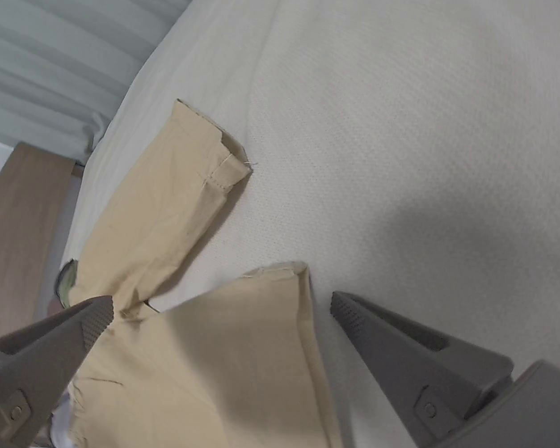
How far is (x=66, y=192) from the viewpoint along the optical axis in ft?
2.973

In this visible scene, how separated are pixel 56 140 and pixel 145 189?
127.4 cm

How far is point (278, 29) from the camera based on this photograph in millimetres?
168

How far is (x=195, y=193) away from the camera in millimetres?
142

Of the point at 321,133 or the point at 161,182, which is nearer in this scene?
the point at 321,133

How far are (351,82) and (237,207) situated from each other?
9.9 cm

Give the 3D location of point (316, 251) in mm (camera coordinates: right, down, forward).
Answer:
(17, 12, 109)

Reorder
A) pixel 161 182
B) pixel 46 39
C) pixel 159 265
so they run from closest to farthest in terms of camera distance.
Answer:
pixel 159 265 < pixel 161 182 < pixel 46 39

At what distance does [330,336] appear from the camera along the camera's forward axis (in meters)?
0.096

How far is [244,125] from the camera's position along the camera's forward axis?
16.1 centimetres

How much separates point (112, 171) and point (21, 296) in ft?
2.552

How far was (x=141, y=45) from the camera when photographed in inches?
27.83

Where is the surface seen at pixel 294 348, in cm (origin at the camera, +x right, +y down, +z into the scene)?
(0.8, 5.5, 10.0)

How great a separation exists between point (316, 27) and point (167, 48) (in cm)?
67.3

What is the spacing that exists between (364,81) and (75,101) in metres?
1.349

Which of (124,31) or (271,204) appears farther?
(124,31)

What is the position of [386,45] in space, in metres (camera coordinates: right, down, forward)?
(0.063, -0.090, 0.101)

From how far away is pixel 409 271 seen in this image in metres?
0.083

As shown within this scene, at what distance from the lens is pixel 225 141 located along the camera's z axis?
0.164 m

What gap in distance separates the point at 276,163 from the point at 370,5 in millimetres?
126

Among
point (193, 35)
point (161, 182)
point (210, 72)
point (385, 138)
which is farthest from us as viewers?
point (193, 35)

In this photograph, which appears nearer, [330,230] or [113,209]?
[330,230]

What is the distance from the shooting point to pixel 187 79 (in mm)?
290
